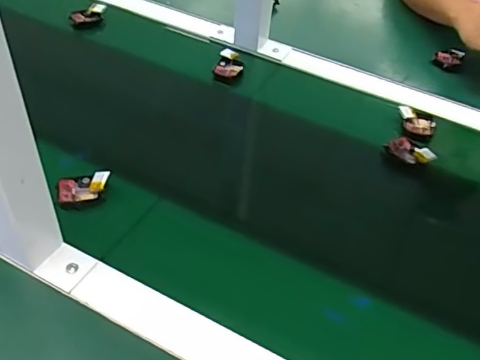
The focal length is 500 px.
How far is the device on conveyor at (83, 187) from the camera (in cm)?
49.8
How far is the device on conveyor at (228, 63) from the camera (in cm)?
68.4
